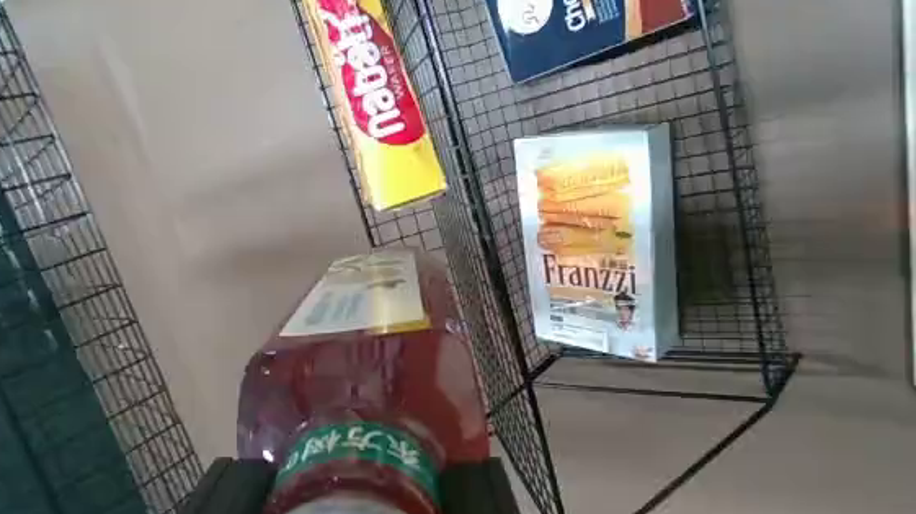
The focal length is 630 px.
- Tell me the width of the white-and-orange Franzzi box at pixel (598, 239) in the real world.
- 10.3 cm
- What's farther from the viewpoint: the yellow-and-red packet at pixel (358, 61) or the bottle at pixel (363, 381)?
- The yellow-and-red packet
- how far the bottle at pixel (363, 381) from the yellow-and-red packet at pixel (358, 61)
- 18.0 cm
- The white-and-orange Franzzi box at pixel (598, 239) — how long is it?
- 15.8 cm
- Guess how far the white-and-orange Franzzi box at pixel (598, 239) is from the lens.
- 42.6 cm
